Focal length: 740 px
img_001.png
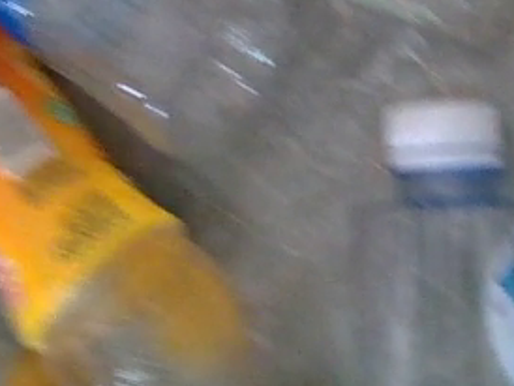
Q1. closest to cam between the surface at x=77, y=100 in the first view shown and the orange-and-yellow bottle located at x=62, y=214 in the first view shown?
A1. The orange-and-yellow bottle located at x=62, y=214 in the first view shown is closest.

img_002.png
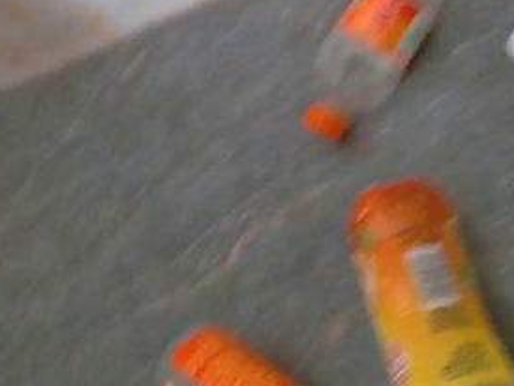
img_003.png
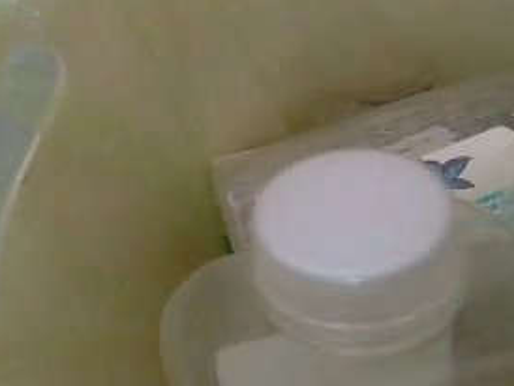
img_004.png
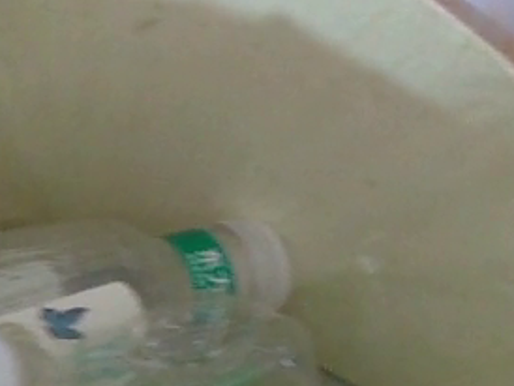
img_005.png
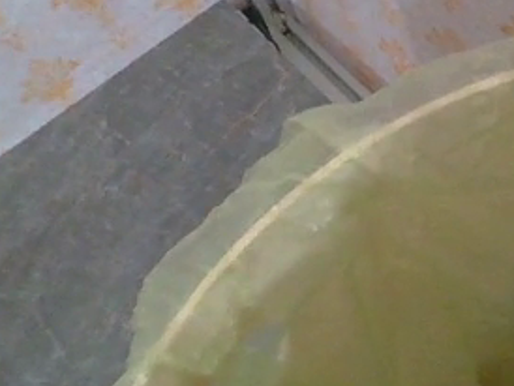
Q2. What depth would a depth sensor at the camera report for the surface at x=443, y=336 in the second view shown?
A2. 37.0 cm from the camera.

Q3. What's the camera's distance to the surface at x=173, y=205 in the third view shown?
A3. Around 26.0 cm.

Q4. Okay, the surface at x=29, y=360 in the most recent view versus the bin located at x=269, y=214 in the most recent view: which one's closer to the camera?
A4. The nearer one is the bin located at x=269, y=214 in the most recent view.

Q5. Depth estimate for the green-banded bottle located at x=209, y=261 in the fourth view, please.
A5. It's 27.0 cm away.

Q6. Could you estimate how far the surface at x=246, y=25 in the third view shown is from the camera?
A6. The camera is 23.1 cm from the surface at x=246, y=25 in the third view shown.

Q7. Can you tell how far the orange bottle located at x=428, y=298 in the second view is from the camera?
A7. 38.2 cm or so.

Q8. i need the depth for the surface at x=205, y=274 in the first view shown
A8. Approximately 26.0 cm.

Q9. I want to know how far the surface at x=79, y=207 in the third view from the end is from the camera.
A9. It's about 21.8 cm away.

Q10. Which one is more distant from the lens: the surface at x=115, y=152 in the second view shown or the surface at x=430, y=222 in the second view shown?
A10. Farther: the surface at x=115, y=152 in the second view shown

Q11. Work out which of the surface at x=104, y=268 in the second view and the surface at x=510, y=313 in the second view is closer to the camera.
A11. Pretty sure it's the surface at x=510, y=313 in the second view.

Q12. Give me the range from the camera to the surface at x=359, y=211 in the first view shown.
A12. Depth: 25.5 cm.

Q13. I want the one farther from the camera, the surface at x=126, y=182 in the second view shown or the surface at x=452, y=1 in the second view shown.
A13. The surface at x=126, y=182 in the second view shown is deeper.

